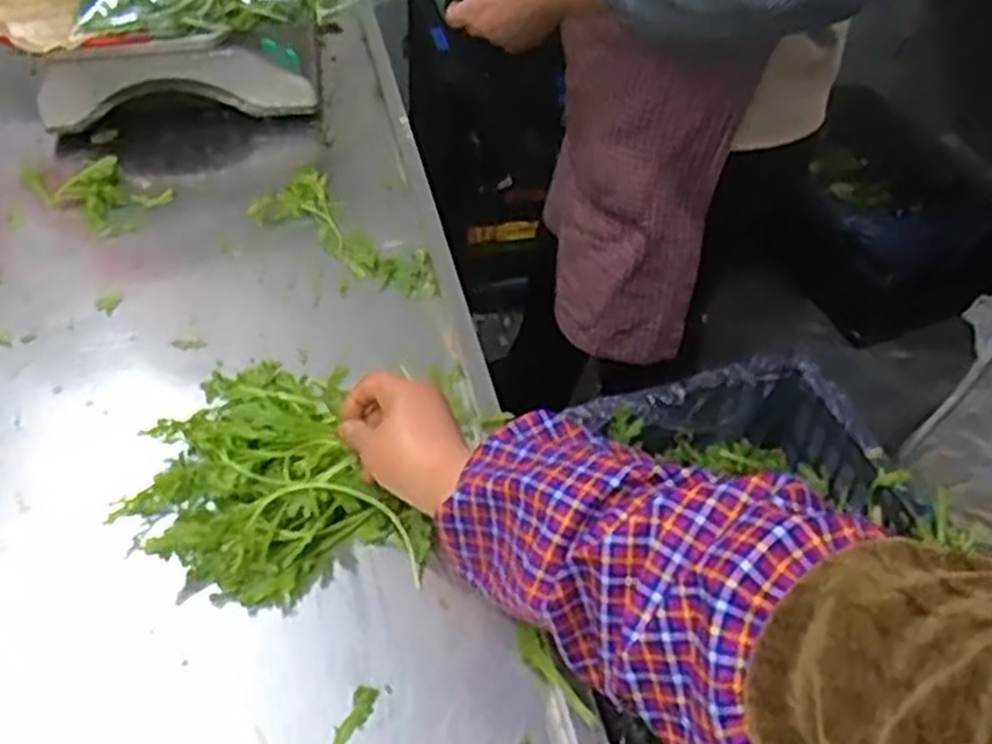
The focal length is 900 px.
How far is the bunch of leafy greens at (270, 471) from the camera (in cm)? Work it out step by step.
Opposite edges: (108, 520), (430, 520)
Physical size ≈ 23.3 cm
Size in the image = 430 - 108 = 322 px
Distance = focal length * physical size / size in the image = 900 * 23.3 / 322 = 65.1 cm
